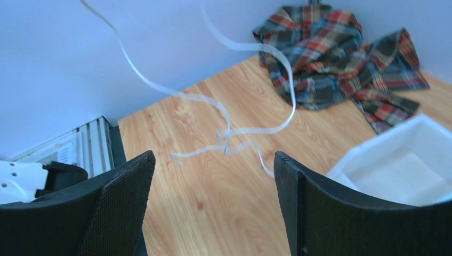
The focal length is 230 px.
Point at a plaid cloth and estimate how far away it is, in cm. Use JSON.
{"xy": [342, 69], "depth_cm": 52.3}
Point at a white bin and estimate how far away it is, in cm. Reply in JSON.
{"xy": [396, 168], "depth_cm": 39.8}
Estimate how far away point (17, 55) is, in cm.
48.7
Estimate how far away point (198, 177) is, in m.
0.469
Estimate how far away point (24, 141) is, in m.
0.612
